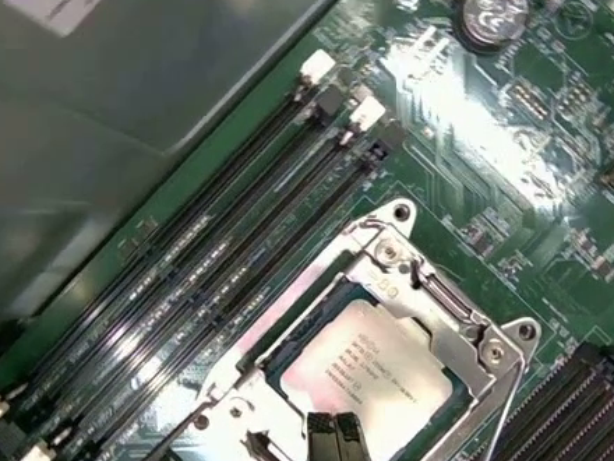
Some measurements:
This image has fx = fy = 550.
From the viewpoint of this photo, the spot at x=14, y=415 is 165 mm away.
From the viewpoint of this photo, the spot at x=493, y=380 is 173 mm away.
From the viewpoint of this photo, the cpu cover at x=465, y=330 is 177 mm away.
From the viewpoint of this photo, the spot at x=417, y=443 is 177 mm away.
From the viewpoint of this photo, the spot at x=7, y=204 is 111 mm away.
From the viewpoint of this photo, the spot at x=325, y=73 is 163 mm away.
